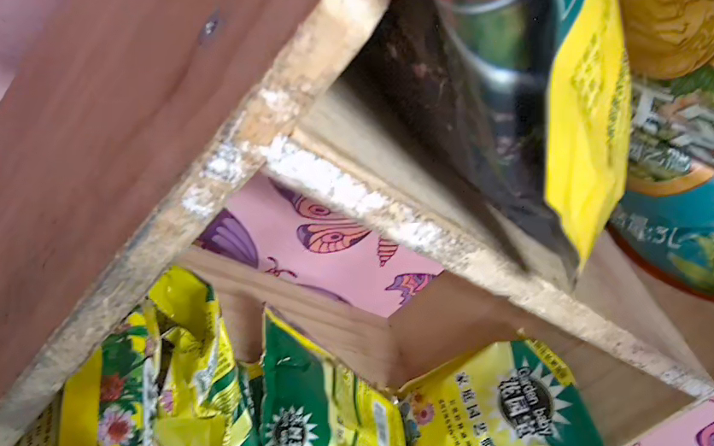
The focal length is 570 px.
Q: How much further from the lens than the point at (513, 3) is the point at (15, 182)? Report lengths in centimetres. Tell me briefly.
A: Just about 12.8 centimeters.
Q: How far is the point at (670, 66) from where the picture was taken? Report lengths in centimetres. Tell me briefly.
A: 22.0 centimeters from the camera.
Q: How far off is the point at (315, 323) from whoever took this picture? Report lengths in centimetres. Tell me briefly.
A: I'd say 47.8 centimeters.
